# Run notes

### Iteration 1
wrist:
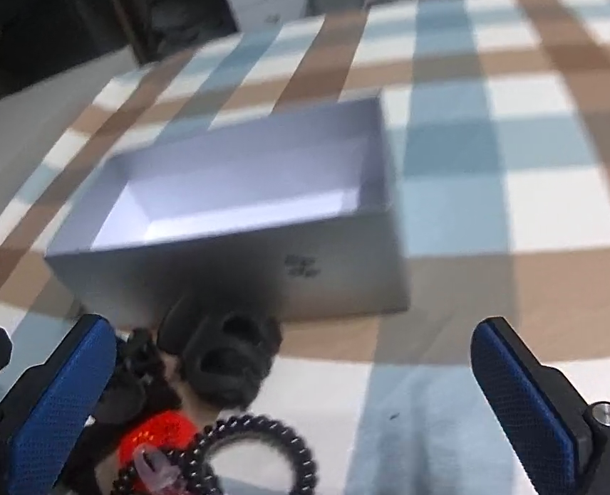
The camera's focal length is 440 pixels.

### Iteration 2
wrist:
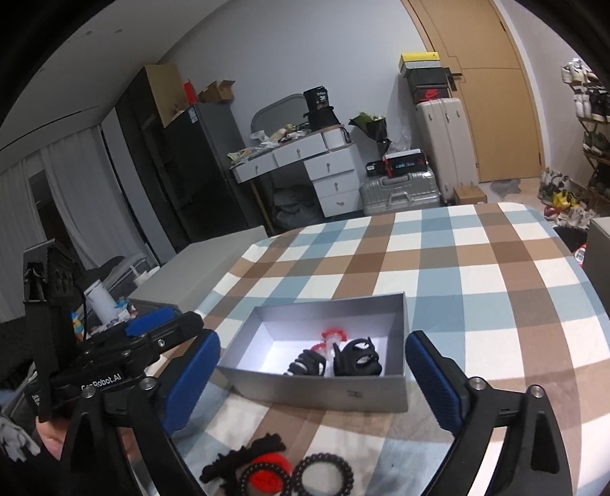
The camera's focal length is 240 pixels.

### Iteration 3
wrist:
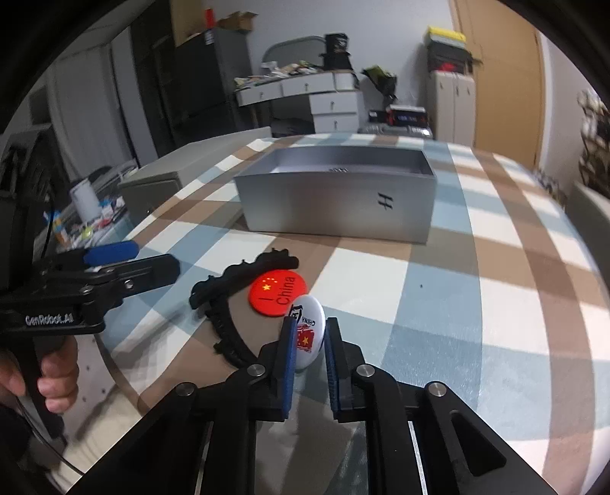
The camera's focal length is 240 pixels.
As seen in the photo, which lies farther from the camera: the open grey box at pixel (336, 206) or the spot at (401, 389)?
the open grey box at pixel (336, 206)
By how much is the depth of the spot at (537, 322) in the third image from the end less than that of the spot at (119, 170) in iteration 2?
2161 mm
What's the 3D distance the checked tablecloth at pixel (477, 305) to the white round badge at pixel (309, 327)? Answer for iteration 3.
approximately 124 mm
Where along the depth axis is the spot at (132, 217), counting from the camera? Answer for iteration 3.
approximately 618 mm
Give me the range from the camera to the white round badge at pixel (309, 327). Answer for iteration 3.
approximately 113 mm
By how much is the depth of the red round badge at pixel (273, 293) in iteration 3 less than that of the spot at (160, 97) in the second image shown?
1613 mm
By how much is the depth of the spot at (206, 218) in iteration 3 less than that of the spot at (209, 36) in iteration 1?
1464 mm
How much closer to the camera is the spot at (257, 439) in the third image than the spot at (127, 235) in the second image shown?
2601 mm
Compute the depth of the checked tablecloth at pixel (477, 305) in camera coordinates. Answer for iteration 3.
approximately 138 mm
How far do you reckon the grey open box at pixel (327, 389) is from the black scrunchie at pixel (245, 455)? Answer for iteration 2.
approximately 108 mm
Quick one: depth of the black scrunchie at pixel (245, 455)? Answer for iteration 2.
approximately 155 mm
